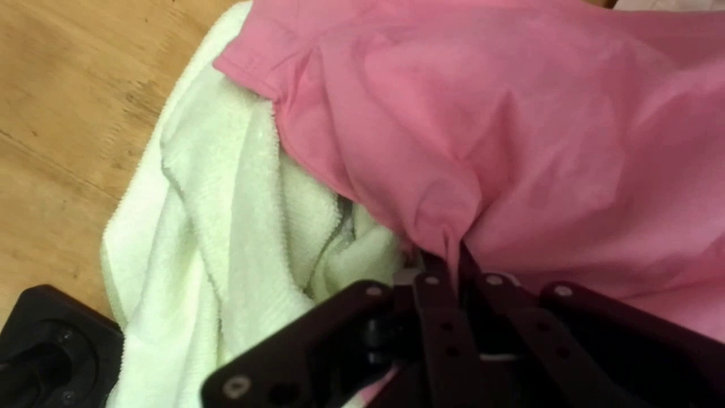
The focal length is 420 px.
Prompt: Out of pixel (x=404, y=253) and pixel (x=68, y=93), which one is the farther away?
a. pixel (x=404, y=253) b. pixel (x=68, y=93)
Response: b. pixel (x=68, y=93)

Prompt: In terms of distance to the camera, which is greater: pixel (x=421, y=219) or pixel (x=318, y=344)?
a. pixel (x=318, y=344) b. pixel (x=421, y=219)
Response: b. pixel (x=421, y=219)

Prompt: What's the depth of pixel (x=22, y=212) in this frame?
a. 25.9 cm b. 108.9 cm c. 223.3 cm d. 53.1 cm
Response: a. 25.9 cm

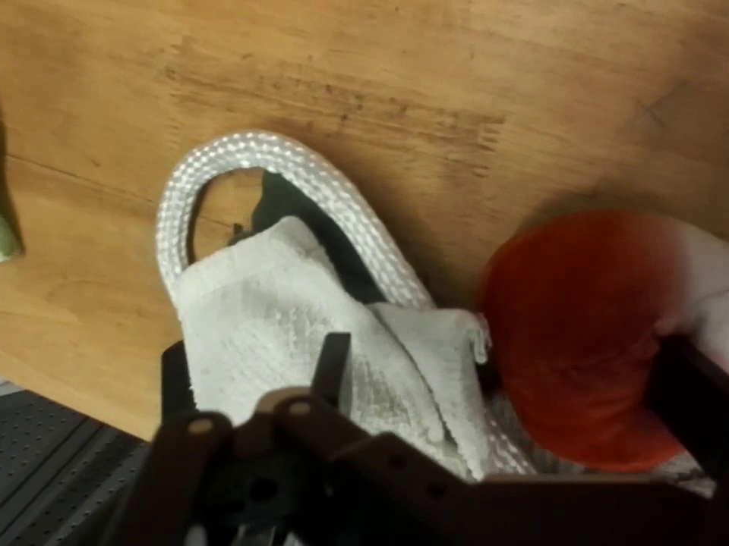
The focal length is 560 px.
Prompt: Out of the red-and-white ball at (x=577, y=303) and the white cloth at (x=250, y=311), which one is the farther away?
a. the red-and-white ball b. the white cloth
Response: b. the white cloth

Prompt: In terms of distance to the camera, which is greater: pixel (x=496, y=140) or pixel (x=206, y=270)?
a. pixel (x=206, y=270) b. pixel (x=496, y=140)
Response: a. pixel (x=206, y=270)

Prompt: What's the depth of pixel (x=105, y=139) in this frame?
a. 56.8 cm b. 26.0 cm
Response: b. 26.0 cm

